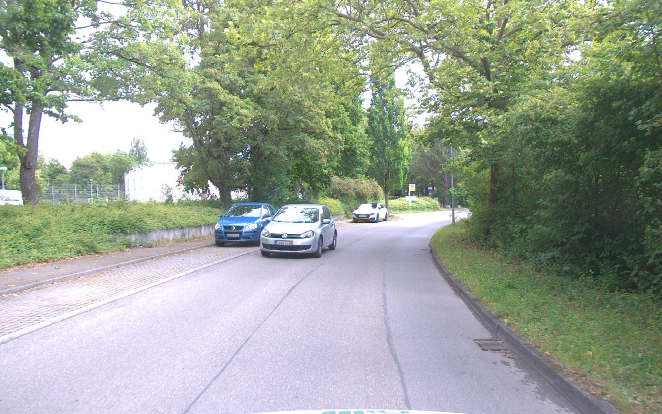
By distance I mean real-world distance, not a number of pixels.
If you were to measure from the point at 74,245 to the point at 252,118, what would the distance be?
1029cm

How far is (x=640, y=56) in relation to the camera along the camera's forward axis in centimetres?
712

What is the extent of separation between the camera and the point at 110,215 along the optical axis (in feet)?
58.6

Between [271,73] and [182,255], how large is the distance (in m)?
5.96

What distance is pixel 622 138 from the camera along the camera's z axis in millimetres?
7838

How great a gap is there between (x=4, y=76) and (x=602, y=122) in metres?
12.7

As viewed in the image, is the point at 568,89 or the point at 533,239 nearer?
the point at 568,89

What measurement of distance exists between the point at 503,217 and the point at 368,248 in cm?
467

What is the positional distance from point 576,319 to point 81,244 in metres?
13.5

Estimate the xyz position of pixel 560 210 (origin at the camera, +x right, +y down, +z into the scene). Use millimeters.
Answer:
(4106, 127, 10206)

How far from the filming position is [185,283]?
1082 centimetres

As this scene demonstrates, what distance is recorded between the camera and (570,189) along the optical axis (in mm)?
9969

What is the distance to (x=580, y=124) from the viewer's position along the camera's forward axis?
8594mm

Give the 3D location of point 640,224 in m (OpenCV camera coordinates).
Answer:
(5.13, 0.34, 9.39)

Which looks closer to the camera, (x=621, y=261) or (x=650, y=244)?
(x=650, y=244)

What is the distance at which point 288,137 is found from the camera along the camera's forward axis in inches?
1109

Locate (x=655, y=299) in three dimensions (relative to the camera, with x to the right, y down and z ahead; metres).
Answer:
(4.47, 1.28, 7.79)

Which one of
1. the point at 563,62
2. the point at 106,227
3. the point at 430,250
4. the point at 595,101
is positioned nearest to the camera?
the point at 595,101

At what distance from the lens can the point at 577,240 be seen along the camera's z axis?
10.2 meters

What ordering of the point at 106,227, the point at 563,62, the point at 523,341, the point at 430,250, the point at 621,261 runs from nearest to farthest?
the point at 523,341
the point at 621,261
the point at 563,62
the point at 106,227
the point at 430,250

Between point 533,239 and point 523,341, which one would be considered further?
point 533,239

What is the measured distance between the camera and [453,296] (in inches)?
377

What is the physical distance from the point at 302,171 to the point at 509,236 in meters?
28.0
